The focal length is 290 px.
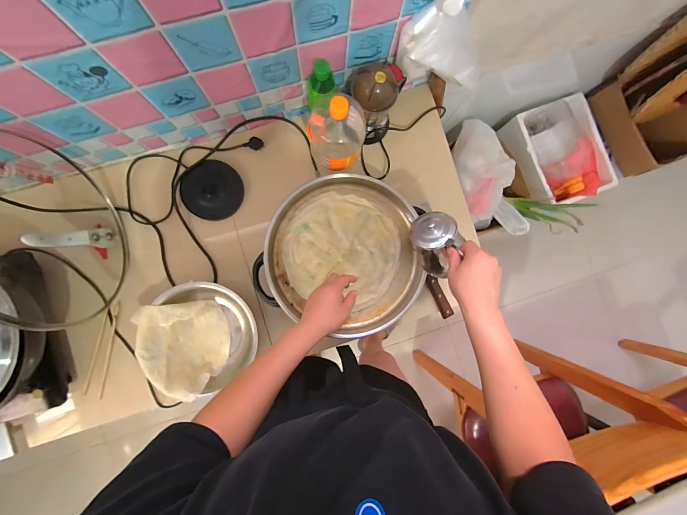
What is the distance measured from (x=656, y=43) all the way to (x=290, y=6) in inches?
48.11

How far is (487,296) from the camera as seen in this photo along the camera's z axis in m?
0.421

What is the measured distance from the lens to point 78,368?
69.6 cm

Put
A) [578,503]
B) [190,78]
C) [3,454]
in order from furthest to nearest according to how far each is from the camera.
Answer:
[3,454]
[190,78]
[578,503]

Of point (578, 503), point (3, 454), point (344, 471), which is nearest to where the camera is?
point (344, 471)

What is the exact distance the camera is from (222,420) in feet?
1.227

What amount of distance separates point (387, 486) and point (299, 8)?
0.634 m

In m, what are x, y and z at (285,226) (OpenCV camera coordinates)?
(-0.136, -0.073, 0.678)

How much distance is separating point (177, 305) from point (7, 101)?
1.464 ft

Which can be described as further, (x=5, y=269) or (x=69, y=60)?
(x=5, y=269)

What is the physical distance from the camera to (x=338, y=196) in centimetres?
68.0

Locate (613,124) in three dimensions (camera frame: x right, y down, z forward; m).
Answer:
(1.190, -0.586, 1.275)

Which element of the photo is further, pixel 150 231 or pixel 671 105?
pixel 671 105

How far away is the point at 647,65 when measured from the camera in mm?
1003

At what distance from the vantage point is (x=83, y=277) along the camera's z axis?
0.718 m

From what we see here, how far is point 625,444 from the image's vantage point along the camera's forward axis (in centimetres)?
59.6

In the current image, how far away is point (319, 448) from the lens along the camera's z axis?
0.855 ft

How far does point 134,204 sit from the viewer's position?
709 mm

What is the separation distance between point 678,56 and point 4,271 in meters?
1.987

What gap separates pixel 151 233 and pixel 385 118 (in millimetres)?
646

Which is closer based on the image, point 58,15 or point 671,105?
point 58,15

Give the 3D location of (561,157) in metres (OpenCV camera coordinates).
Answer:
(0.905, -0.414, 1.198)

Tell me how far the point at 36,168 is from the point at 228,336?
541 mm
